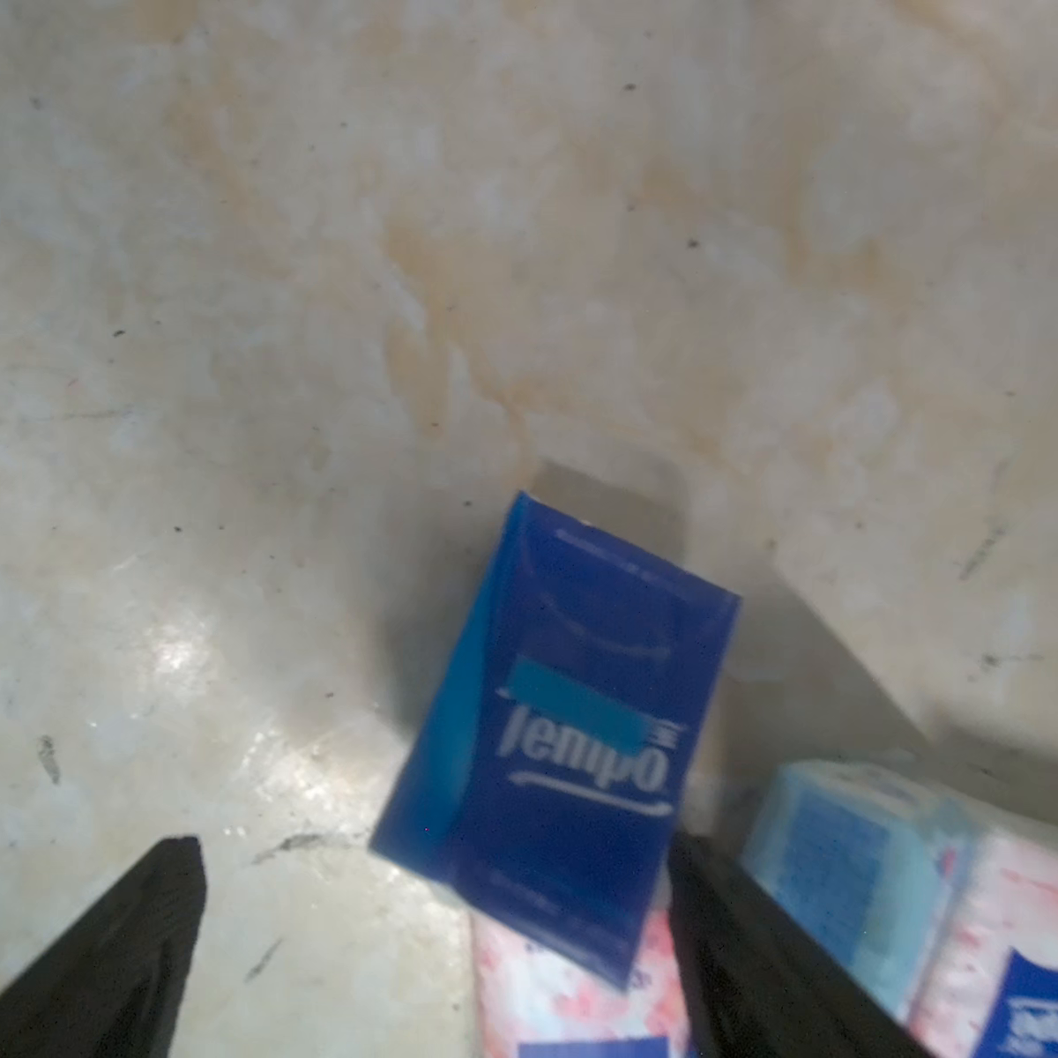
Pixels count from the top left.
<question>The blue packet located at column 535, row 795 width?</question>
<answer>around 50 mm</answer>
<question>Give the depth of the blue packet located at column 535, row 795 relative to the camera.</question>
<answer>around 110 mm</answer>
